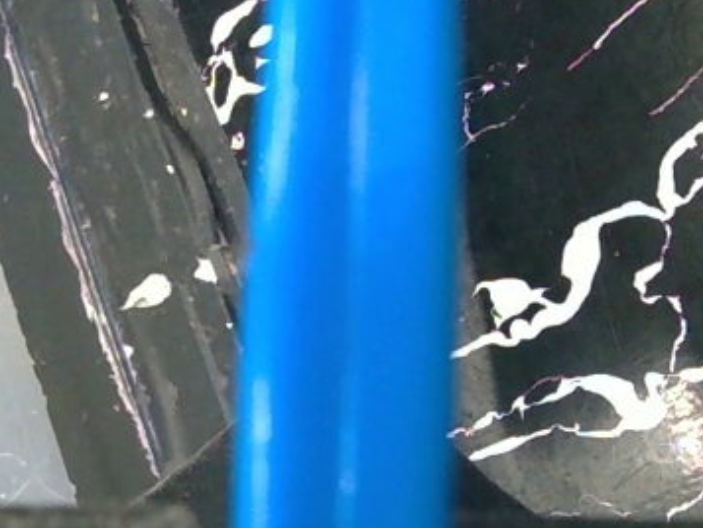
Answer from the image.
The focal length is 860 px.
farther one between pixel column 211, row 101 and pixel column 507, row 125 - pixel column 211, row 101
pixel column 62, row 471 vs pixel column 646, row 20 closest - pixel column 646, row 20
depth to pixel column 215, row 229 - 348 millimeters
measured distance pixel column 140, row 314 to pixel column 223, row 176 - 74 millimeters
